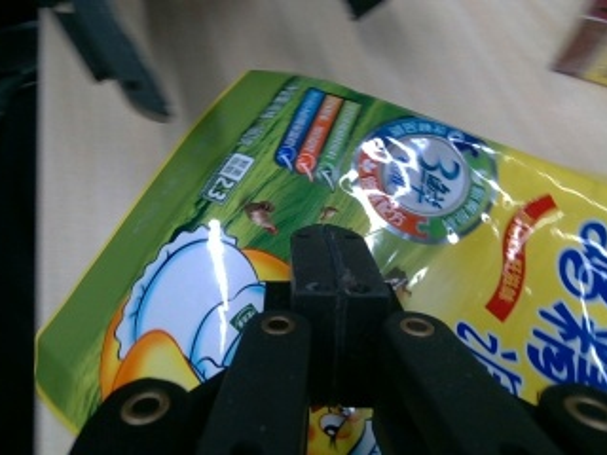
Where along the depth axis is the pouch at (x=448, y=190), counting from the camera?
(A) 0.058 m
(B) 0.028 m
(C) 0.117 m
(C) 0.117 m
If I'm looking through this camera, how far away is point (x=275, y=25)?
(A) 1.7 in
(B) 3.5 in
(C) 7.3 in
(C) 7.3 in
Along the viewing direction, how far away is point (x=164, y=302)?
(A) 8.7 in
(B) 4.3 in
(B) 4.3 in
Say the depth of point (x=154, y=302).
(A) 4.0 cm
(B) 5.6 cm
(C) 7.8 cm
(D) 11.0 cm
(D) 11.0 cm
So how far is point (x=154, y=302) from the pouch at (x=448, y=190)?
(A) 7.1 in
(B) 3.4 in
(B) 3.4 in
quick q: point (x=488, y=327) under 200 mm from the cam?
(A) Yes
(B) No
(A) Yes
